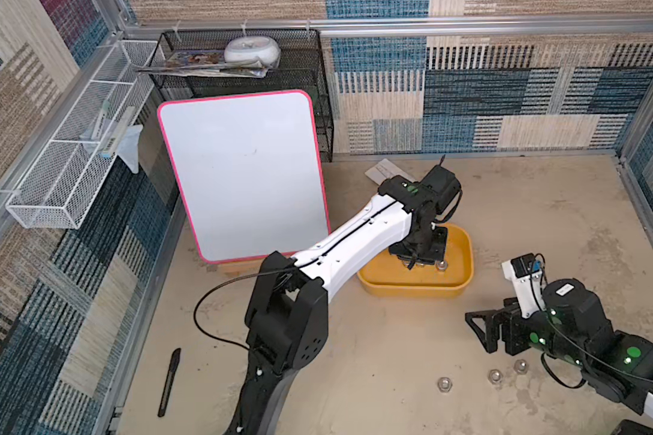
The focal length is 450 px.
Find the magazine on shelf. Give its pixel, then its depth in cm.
(196, 62), 93.4 cm
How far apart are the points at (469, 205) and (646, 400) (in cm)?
63.2
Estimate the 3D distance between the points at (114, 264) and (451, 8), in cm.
87.3
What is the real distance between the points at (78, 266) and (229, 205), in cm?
28.2
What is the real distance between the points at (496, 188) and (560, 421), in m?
0.550
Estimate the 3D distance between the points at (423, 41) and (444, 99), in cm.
17.4
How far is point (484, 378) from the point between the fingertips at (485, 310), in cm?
16.1
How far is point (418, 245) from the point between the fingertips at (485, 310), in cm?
16.6
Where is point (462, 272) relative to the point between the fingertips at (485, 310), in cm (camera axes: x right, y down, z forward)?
-0.7, -3.3, 20.8
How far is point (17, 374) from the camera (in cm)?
69.0
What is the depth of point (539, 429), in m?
0.809
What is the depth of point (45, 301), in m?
0.746
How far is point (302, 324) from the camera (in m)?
0.523
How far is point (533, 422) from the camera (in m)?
0.817
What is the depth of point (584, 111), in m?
1.178
